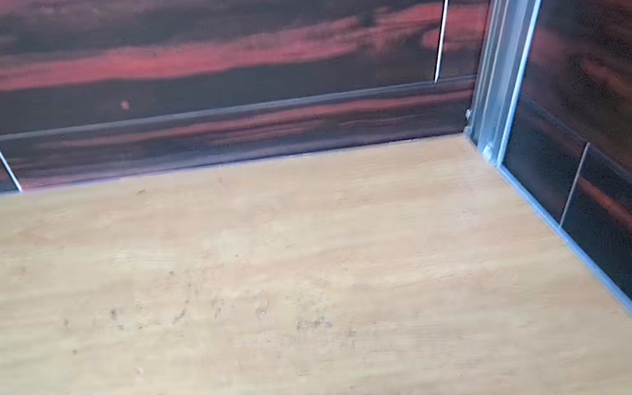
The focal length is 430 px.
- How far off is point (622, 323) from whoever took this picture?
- It's roughly 258 millimetres from the lens.
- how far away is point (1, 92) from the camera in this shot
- Around 410 millimetres.
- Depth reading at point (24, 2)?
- Roughly 381 millimetres.
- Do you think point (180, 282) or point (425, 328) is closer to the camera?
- It's point (425, 328).
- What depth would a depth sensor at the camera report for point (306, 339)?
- Close to 254 millimetres.
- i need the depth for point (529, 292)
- About 281 millimetres from the camera.
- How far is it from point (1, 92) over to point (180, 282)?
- roughly 274 millimetres
